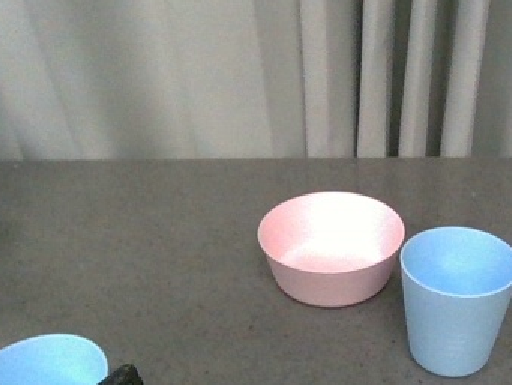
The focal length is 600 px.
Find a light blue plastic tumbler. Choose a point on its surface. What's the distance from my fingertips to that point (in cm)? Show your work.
Where the fingertips would meet: at (385, 379), depth ≈ 10.0 cm
Light blue plastic tumbler: at (460, 271), depth ≈ 42.8 cm
Ahead = object depth − fingertip depth = 42.8 − 10.0 = 32.8 cm
Right of the fingertips ≈ 7.9 cm
Down from the fingertips ≈ -0.3 cm
Straight-line distance = √(ahead² + right² + down²) = √(32.8² + 7.9² + (-0.3)²) = 33.7 cm
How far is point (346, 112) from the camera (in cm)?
68.1
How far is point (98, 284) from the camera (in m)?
0.51
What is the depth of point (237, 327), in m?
0.46
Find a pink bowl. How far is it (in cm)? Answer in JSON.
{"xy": [329, 244], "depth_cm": 54.1}
